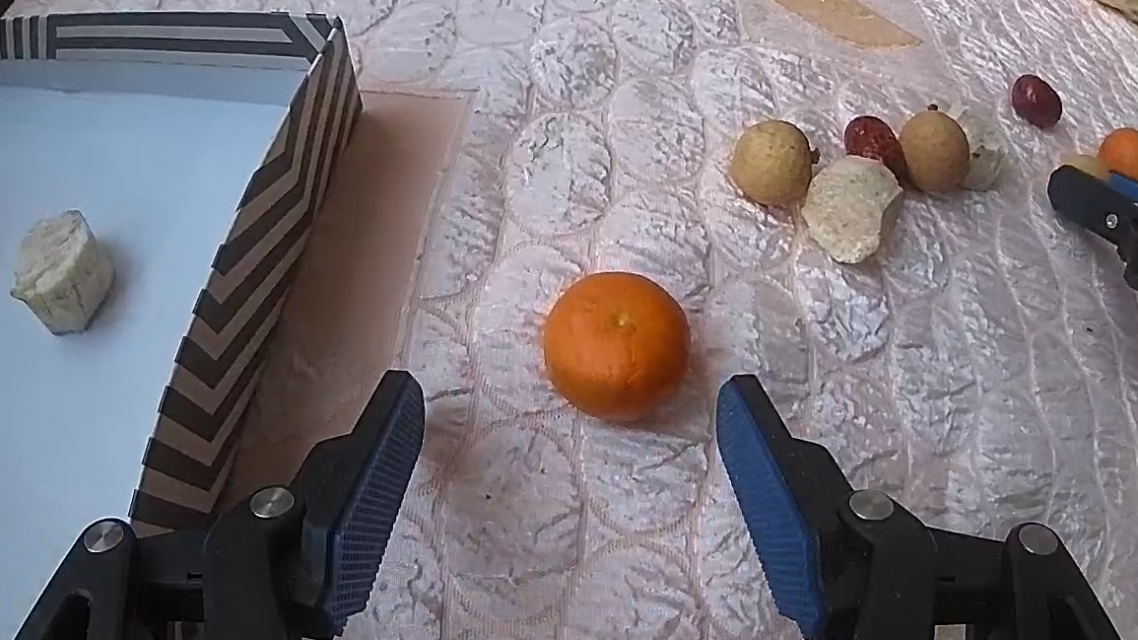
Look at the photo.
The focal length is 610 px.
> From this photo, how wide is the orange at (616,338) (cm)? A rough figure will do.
3 cm.
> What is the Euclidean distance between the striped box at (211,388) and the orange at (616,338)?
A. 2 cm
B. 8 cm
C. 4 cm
B
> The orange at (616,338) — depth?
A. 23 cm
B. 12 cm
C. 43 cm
B
